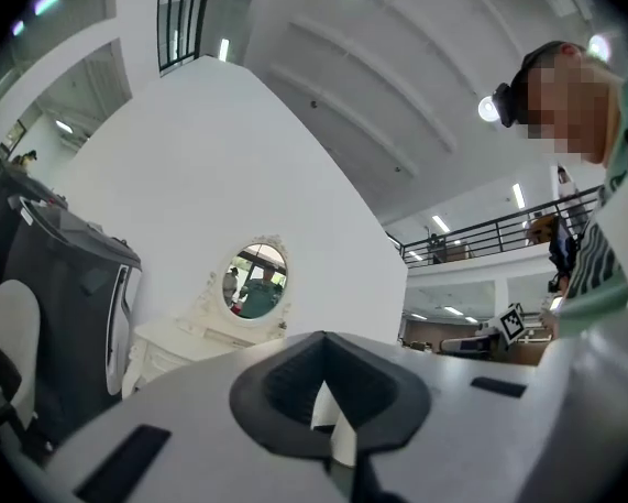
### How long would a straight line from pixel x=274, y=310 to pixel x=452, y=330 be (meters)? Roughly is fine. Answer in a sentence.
It comes to 7.7 m.

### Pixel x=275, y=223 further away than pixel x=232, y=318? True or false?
True.

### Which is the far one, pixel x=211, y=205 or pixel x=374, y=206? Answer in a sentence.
Pixel x=374, y=206 is more distant.

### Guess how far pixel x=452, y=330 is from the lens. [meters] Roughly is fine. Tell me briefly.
Roughly 5.2 m from the viewpoint.

